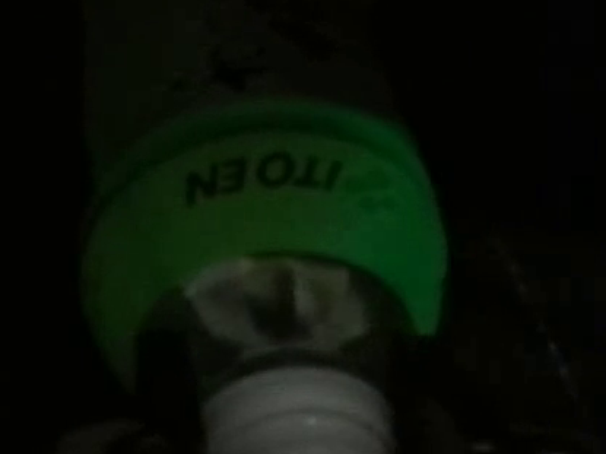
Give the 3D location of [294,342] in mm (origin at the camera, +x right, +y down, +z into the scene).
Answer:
(-1, 16, 148)

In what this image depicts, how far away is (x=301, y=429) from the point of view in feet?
0.447

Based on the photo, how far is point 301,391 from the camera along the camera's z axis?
14.0cm

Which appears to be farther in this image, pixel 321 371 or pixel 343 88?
pixel 343 88

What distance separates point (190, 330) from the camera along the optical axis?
153 mm

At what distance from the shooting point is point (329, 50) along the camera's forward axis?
7.51 inches

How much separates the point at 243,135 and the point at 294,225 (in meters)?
0.019

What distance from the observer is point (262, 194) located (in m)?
0.163

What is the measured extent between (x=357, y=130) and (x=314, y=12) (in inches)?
1.62

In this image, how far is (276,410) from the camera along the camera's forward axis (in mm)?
138

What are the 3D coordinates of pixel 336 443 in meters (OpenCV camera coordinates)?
(0.004, 0.027, 0.136)

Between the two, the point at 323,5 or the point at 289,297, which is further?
the point at 323,5

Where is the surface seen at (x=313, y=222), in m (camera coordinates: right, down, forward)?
(0.001, -0.001, 0.161)

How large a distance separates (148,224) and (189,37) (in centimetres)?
4.6

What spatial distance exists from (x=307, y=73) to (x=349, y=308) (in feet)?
0.152

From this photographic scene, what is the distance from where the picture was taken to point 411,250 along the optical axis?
0.167 m

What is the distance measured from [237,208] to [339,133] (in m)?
0.020

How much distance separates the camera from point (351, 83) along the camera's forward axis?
18.2cm

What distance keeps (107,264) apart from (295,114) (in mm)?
38

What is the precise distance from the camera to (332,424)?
0.138m
